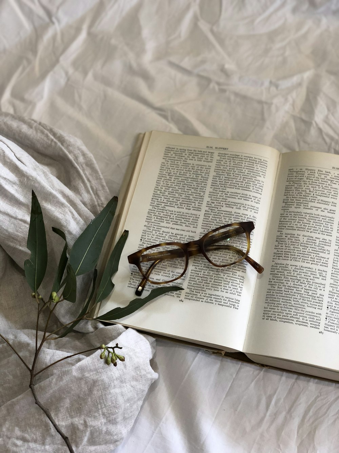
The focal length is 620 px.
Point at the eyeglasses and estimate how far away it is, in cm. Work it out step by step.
Location: (180, 253)
Endpoints: (138, 268), (249, 239)
Span in the image = √((249 - 138)² + (268 - 239)²) = 115 px
Physical span ≈ 12.5 cm
Depth = focal length × physical span / span in the image = 620 × 12.5 / 115 = 67.4 cm
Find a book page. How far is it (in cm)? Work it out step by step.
Location: (188, 213)
Endpoints: (183, 337), (208, 139)
Span in the image = √((208 - 183)² + (337 - 139)²) = 200 px
Physical span ≈ 22.3 cm
Depth = focal length × physical span / span in the image = 620 × 22.3 / 200 = 69.1 cm
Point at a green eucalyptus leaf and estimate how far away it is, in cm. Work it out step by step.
Location: (36, 247)
Endpoints: (33, 192), (35, 292)
Span in the image = √((35 - 33)² + (292 - 192)²) = 100 px
Physical span ≈ 9.7 cm
Depth = focal length × physical span / span in the image = 620 × 9.7 / 100 = 60.1 cm
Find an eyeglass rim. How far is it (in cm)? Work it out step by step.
Location: (185, 249)
Endpoints: (130, 263), (254, 228)
Span in the image = √((254 - 130)² + (263 - 228)²) = 129 px
Physical span ≈ 14.1 cm
Depth = focal length × physical span / span in the image = 620 × 14.1 / 129 = 67.8 cm
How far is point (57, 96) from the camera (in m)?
0.810
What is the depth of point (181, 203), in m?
0.708
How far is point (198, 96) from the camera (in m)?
0.798
